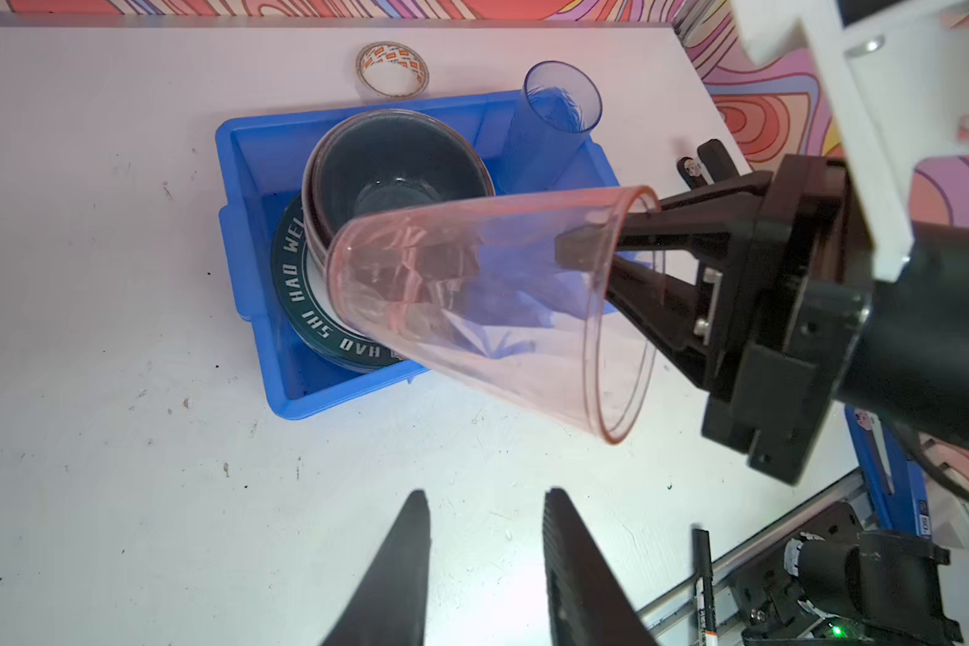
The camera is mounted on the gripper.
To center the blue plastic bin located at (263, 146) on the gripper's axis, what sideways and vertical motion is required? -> 7.9 inches to the left and 0.7 inches up
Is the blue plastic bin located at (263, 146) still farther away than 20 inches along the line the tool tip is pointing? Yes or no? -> no
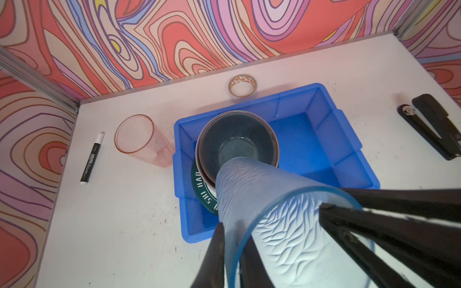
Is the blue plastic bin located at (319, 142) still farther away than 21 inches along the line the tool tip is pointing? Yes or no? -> no
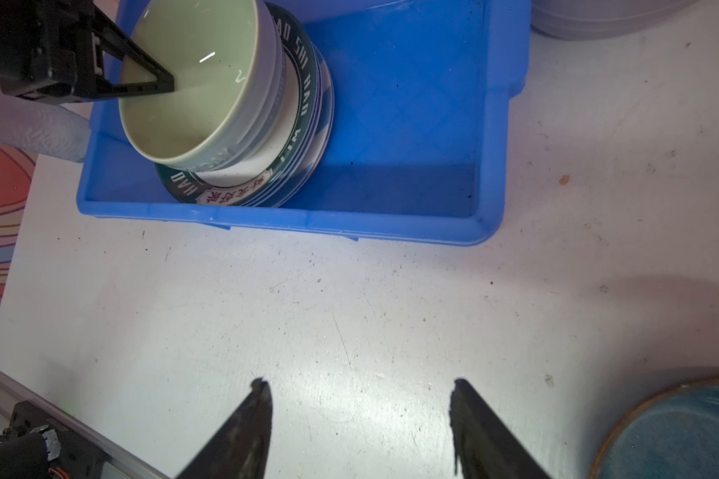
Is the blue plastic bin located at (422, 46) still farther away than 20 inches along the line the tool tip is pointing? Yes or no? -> no
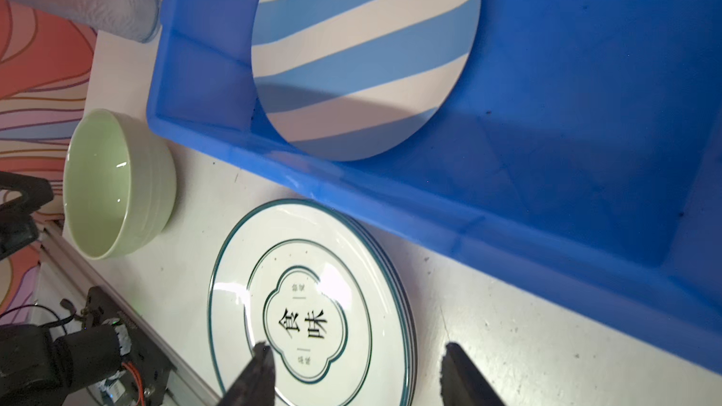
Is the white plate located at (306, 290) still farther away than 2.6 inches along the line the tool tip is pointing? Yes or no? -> yes
